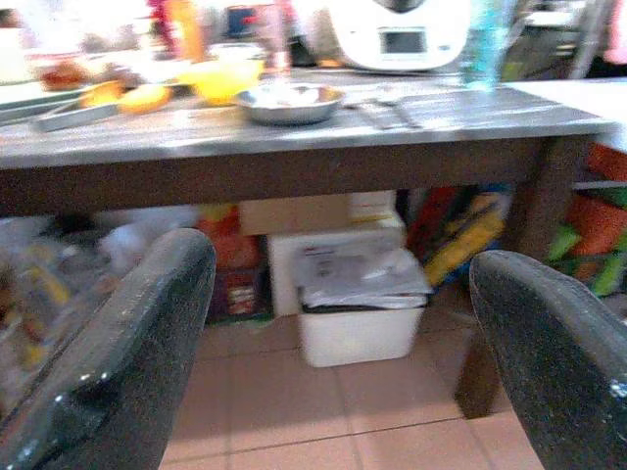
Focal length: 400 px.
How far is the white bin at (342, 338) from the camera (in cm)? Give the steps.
Real size: about 29.9 cm
Edges: (301, 341), (414, 335)
Size in the image = sqrt((414 - 301)^2 + (341 - 335)^2) = 113 px
Depth = focal length * real size / size in the image = 400 * 29.9 / 113 = 105.8 cm
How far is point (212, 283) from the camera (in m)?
0.101
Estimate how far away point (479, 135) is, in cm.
53.3
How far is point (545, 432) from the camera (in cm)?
7.3
